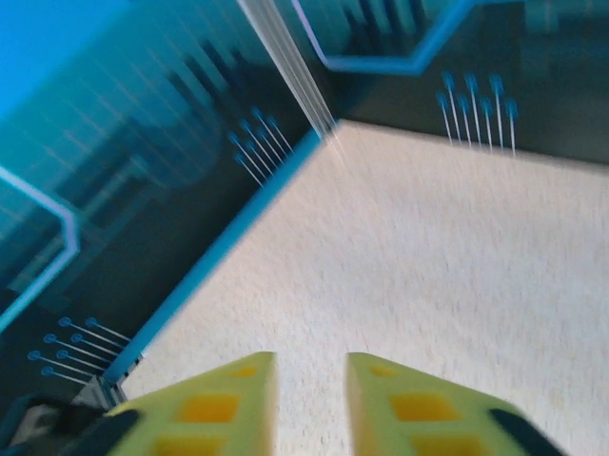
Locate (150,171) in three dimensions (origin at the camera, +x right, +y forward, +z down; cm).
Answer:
(-28.1, 67.4, -11.0)

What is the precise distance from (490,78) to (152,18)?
525 millimetres

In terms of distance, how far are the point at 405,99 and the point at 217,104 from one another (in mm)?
351

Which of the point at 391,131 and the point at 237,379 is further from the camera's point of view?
the point at 391,131

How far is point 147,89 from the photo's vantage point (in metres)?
0.624

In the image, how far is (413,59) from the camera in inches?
22.64

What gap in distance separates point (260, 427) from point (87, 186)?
26.24 inches

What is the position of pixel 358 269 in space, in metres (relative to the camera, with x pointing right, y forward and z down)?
(0.084, 0.596, 0.060)

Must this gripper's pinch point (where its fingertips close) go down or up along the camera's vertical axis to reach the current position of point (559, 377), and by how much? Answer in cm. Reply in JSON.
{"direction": "down", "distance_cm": 12.3}

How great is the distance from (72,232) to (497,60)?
697mm

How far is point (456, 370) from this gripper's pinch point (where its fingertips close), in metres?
0.419

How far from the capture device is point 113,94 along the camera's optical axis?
0.594 m

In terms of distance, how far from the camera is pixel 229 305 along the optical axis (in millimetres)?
678

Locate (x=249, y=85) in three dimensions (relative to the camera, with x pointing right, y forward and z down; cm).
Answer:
(-11.2, 74.3, -29.4)

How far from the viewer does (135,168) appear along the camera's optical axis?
655mm

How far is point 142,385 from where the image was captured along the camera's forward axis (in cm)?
66.4

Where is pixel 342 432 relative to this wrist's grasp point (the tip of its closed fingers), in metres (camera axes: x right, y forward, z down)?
(0.044, 0.373, 0.219)

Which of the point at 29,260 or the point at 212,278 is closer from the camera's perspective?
the point at 29,260

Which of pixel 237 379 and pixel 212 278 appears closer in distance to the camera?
pixel 237 379

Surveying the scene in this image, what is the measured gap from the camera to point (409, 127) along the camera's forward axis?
0.715 m

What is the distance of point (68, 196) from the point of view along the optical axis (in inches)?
23.68

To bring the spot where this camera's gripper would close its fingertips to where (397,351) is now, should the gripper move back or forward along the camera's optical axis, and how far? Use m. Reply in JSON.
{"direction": "forward", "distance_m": 0.400}

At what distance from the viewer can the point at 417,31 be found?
53.0 centimetres

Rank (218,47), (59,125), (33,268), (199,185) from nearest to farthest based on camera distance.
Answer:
1. (59,125)
2. (33,268)
3. (218,47)
4. (199,185)

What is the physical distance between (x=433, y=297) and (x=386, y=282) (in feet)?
0.239

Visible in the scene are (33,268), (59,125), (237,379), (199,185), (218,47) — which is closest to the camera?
(237,379)

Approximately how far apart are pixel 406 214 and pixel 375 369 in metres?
0.558
